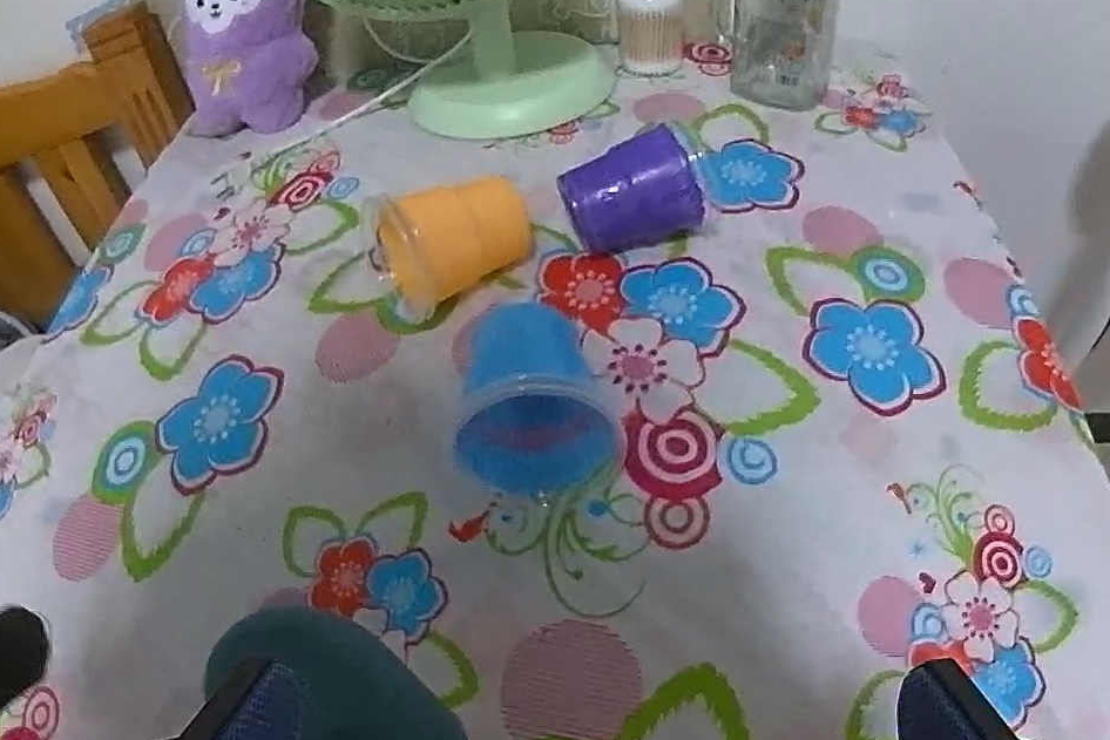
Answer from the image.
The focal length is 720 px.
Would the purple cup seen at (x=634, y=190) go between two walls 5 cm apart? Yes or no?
no
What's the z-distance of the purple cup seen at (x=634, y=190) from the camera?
38.6 cm
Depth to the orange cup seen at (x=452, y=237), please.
36.9 cm
